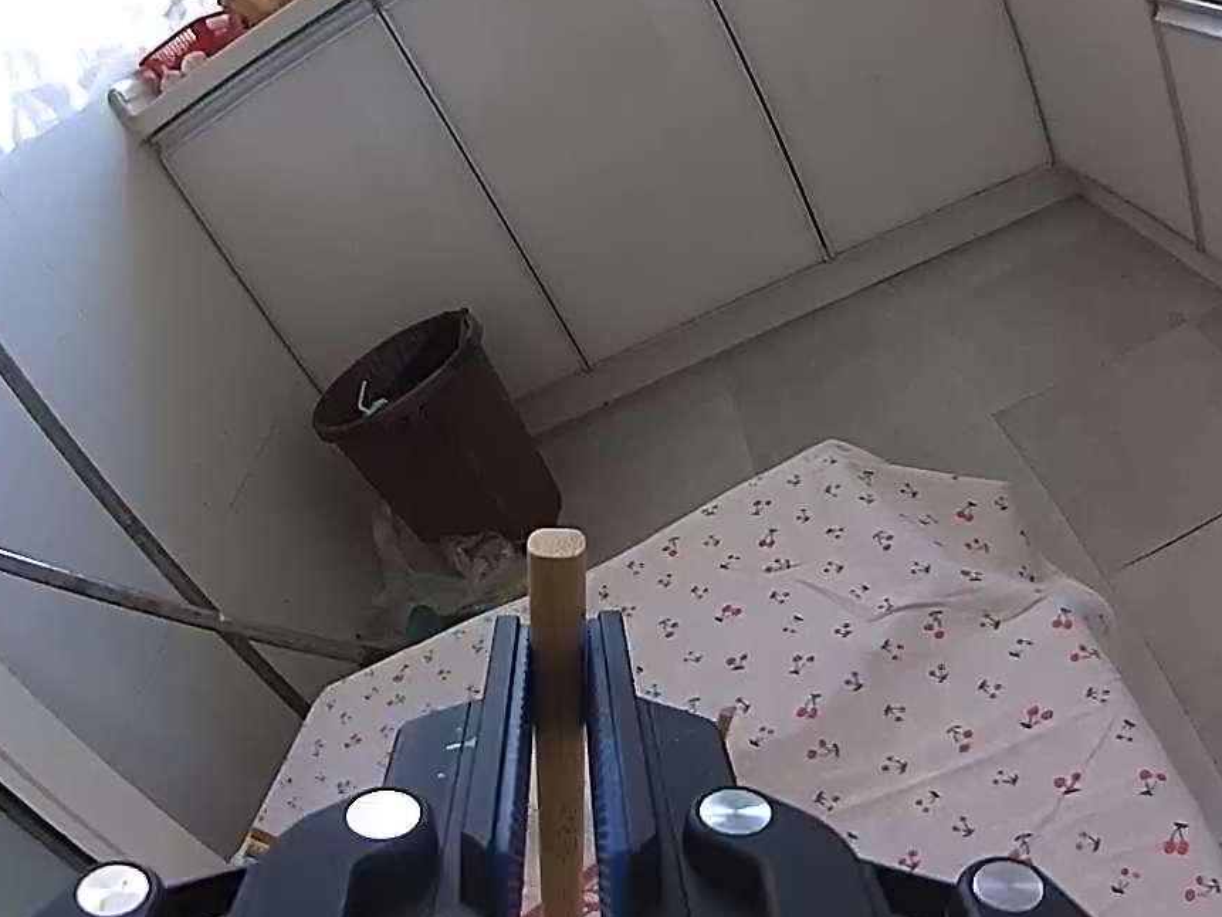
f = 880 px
If the camera's axes are x forward, y right, z down, what are the coordinates of the dark wastebasket relative to the camera, in cm?
(109.4, -14.4, 2.4)

